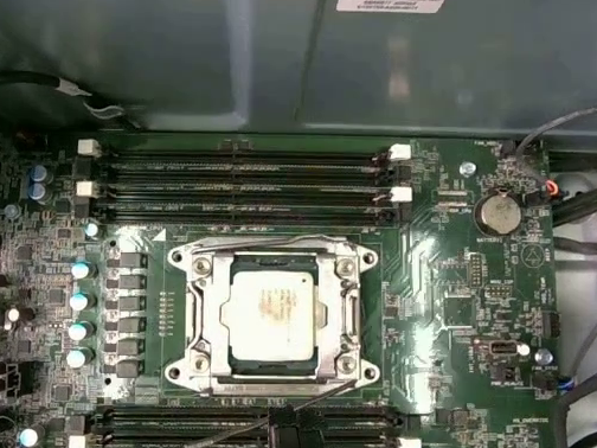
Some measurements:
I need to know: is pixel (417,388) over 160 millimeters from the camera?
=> yes
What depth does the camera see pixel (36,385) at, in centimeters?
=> 21.2 centimeters, roughly.
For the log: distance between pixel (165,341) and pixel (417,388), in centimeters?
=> Close to 12.5 centimeters.
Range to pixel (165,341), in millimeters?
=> Close to 221 millimeters.
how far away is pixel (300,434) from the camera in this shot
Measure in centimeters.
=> It's 13.1 centimeters away.
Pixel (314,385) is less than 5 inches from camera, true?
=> no
